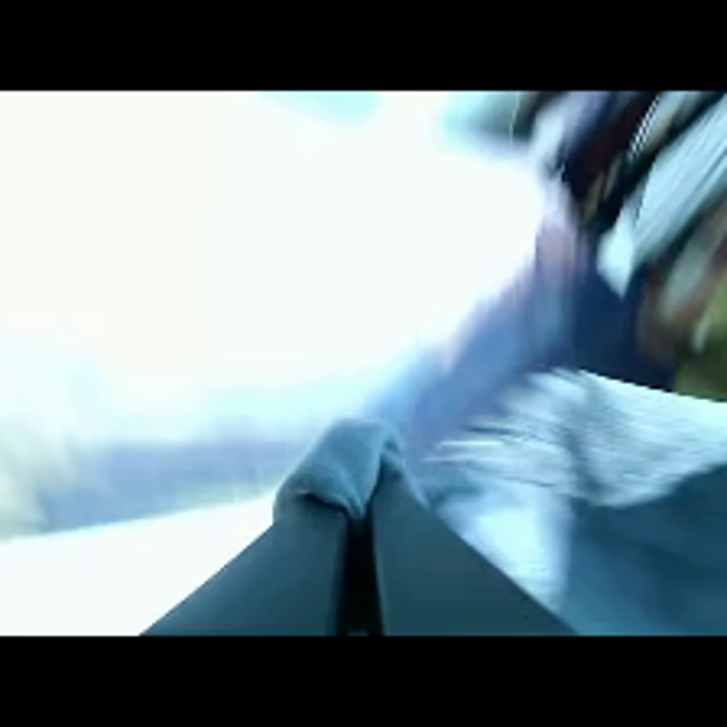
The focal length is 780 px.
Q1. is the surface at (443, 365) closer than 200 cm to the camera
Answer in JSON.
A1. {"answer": true}

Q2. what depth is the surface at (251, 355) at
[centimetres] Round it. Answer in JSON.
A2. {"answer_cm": 76}

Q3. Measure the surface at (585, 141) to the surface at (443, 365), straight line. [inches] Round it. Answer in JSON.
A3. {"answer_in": 16}

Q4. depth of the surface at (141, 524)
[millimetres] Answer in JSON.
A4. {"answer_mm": 608}

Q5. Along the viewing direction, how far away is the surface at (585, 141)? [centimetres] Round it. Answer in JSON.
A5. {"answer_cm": 105}

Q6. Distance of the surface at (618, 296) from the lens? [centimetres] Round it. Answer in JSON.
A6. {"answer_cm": 108}

